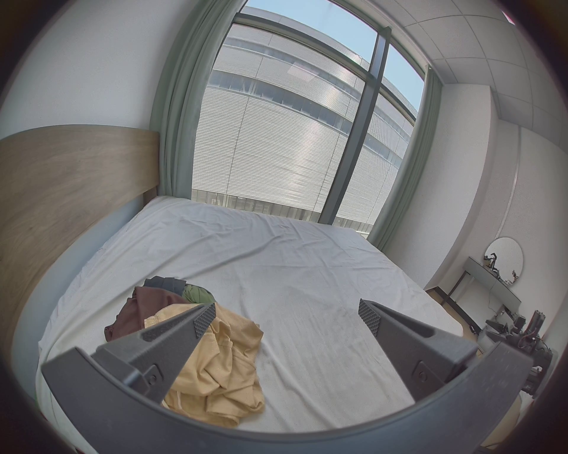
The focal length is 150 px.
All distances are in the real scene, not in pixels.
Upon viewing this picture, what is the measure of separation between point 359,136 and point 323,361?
168.3cm

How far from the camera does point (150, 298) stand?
0.298 metres

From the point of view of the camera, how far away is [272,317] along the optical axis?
46.4 centimetres

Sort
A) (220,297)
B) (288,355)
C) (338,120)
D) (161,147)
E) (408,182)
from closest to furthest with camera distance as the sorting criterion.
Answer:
(288,355), (220,297), (161,147), (338,120), (408,182)

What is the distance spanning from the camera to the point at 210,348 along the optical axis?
23.6 centimetres

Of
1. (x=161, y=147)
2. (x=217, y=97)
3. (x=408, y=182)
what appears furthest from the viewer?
(x=408, y=182)

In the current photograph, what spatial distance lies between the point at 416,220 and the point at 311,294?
6.258 ft

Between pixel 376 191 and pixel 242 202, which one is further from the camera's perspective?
pixel 376 191

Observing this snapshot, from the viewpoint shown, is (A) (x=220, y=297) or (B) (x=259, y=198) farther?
(B) (x=259, y=198)

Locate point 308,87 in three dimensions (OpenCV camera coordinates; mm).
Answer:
(220, -1244, 1060)

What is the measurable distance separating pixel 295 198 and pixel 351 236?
27.13 inches

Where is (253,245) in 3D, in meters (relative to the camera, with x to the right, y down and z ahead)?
(-0.161, 0.098, 0.811)

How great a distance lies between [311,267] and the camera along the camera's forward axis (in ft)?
2.583

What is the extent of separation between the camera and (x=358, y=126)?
126.7cm

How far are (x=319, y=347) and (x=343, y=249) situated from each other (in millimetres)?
813

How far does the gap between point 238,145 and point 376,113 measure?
1467mm

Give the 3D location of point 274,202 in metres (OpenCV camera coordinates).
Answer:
(-0.088, -0.242, 1.450)

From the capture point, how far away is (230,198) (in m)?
1.304

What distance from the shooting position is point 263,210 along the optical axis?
1452mm

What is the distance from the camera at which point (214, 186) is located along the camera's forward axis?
1214mm

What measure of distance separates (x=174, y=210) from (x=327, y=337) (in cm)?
107.5

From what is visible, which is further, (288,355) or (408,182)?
(408,182)

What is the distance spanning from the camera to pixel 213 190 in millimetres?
1223
